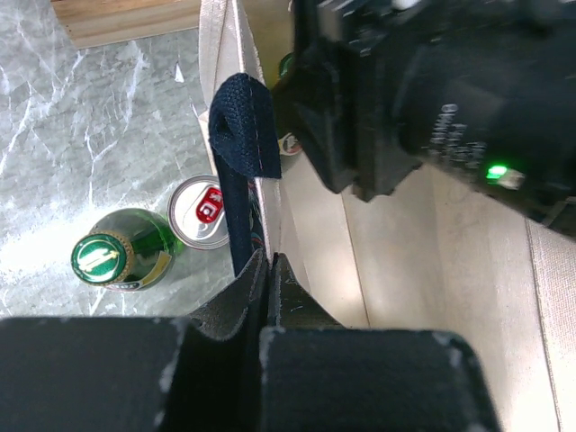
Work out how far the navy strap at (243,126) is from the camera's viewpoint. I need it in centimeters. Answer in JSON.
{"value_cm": 12.8}
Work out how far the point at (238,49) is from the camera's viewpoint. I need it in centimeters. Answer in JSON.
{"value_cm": 13.4}
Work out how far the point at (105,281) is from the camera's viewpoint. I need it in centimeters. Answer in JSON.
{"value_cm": 17.3}
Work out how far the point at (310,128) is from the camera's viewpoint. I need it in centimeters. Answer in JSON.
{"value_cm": 16.3}
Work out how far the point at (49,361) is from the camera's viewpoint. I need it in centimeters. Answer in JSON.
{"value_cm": 3.1}
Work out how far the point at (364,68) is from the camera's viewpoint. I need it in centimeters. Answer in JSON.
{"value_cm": 10.3}
